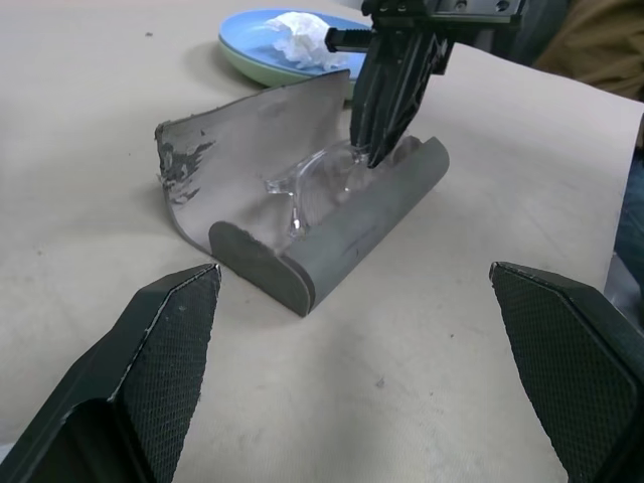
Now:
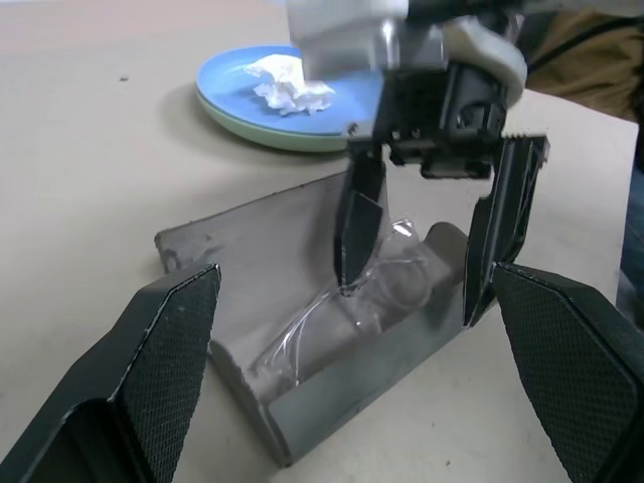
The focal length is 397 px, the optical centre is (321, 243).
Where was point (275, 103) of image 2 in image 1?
[292, 55]
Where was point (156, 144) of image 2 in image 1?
[179, 83]
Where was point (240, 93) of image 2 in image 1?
[261, 50]
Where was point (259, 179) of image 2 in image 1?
hidden
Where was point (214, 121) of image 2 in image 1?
[234, 70]
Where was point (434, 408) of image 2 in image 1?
[439, 295]
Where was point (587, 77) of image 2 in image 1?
[596, 71]
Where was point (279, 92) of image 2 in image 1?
[296, 45]
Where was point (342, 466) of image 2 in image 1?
[352, 329]
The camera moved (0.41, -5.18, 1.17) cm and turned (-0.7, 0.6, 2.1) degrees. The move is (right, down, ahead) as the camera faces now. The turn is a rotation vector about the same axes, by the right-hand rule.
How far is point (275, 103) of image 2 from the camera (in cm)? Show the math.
Match in image 1: (292, 55)
Lens distortion: small
Corrected for the turn = (292, 55) rotated by (0.7, -0.6, -2.1) degrees = (281, 50)
Shift in y = 50 - 103 = -53 px
Pixels from centre = 50 - 243 = -193 px
Depth = (focal length * move down - pixels from centre * move ahead) / shift = (397 * (-5.18) - (-193) * 1.17) / (-53) = (-2056.46 - (-225.81)) / (-53) = -1830.65 / (-53) = 34.5 cm
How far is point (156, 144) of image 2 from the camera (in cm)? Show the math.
Match in image 1: (179, 83)
Lens distortion: small
Corrected for the turn = (179, 83) rotated by (0.7, -0.6, -2.1) degrees = (168, 82)
Shift in y = 82 - 144 = -62 px
Pixels from centre = 82 - 243 = -161 px
Depth = (focal length * move down - pixels from centre * move ahead) / shift = (397 * (-5.18) - (-161) * 1.17) / (-62) = (-2056.46 - (-188.37)) / (-62) = -1868.09 / (-62) = 30.1 cm
